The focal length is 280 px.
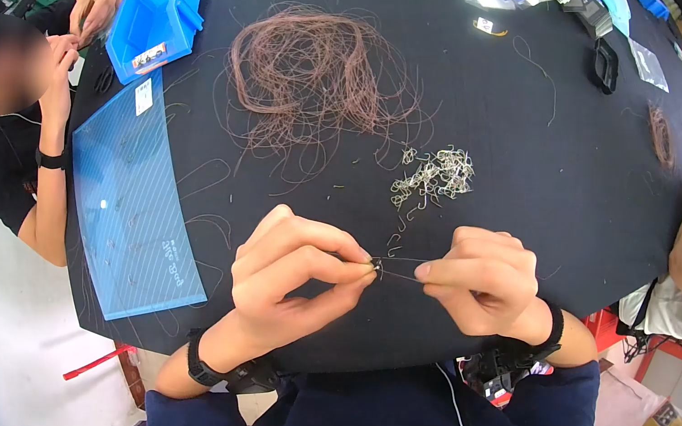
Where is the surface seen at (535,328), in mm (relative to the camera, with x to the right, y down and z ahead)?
(172, 103, 184)

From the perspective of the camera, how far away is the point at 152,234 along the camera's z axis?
0.281m

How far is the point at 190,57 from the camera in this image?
282 millimetres

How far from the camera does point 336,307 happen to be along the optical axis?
162mm

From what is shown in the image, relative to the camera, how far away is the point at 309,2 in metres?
0.274

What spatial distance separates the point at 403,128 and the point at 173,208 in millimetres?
270

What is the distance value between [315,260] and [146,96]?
34.1 cm

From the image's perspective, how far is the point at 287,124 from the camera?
0.269m

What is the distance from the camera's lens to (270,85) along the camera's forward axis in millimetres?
274

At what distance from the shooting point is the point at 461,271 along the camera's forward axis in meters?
0.130

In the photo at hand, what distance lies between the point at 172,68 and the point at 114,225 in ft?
0.739

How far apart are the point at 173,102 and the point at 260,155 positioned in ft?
0.495

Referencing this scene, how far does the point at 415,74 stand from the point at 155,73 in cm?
33.8

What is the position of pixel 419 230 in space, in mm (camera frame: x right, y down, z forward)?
(77, 17, 265)

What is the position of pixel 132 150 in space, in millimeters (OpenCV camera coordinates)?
(-276, -80, 283)

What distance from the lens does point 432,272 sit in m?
0.141

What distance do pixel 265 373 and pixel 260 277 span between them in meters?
0.173

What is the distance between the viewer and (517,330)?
7.25 inches
